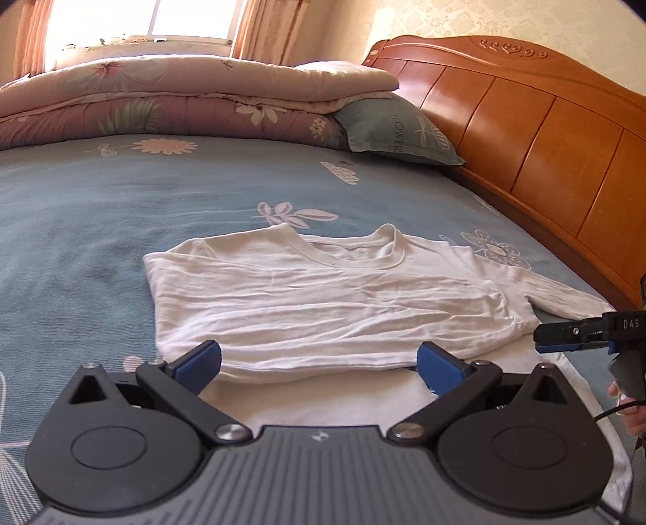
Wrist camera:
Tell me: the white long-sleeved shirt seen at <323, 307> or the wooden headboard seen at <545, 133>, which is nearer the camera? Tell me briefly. The white long-sleeved shirt is in front.
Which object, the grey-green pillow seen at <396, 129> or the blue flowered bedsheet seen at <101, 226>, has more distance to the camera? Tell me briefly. The grey-green pillow lies farther out.
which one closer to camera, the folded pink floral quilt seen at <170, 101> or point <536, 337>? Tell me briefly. Point <536, 337>, it seems.
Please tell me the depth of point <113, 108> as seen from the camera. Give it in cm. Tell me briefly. Roughly 54.9cm.
